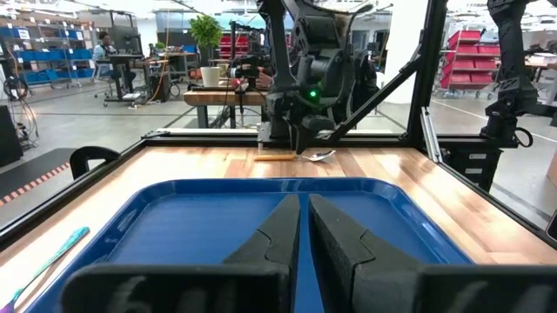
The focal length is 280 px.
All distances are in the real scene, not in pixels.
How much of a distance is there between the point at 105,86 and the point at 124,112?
151.7 centimetres

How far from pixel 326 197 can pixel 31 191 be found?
2.76 m

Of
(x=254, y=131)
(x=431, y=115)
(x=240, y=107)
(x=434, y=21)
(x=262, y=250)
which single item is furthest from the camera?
(x=240, y=107)

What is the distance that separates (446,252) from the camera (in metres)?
0.35

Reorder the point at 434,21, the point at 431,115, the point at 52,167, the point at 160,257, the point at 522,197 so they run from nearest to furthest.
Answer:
the point at 160,257
the point at 434,21
the point at 431,115
the point at 522,197
the point at 52,167

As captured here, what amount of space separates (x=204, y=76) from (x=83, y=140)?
2387 mm

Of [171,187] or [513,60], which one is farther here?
[513,60]

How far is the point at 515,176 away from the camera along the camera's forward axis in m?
2.57

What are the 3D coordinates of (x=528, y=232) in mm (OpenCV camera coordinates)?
(360, 107, 404)

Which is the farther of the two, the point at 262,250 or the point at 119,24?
the point at 119,24

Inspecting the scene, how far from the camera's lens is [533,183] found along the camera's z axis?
243.8 centimetres

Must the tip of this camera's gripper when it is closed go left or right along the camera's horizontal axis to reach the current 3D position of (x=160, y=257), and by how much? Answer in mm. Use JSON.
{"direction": "left", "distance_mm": 160}

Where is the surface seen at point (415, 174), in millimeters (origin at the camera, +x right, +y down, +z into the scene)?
(288, 33, 599)

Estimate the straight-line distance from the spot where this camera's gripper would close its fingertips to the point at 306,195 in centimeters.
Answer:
38.6

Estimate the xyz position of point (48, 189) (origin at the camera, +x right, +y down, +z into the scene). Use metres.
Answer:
(-1.916, 0.250, 2.300)

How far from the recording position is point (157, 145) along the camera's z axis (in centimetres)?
76.7

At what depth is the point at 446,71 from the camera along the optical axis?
5348mm

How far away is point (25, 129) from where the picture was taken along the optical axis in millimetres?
3439

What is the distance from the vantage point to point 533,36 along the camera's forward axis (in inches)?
181.59

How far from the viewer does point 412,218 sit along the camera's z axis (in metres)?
0.42

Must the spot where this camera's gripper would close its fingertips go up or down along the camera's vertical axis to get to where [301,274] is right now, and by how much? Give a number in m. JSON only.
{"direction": "down", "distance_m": 0.114}

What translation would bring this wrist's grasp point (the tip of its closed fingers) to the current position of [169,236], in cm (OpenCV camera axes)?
(-16.5, 9.0, 28.1)

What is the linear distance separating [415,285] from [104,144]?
3.79 metres

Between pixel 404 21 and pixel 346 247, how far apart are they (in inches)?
189.84

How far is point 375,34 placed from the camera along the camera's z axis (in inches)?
175.78

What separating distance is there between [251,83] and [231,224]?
1500 mm

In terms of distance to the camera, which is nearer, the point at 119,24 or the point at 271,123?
the point at 271,123
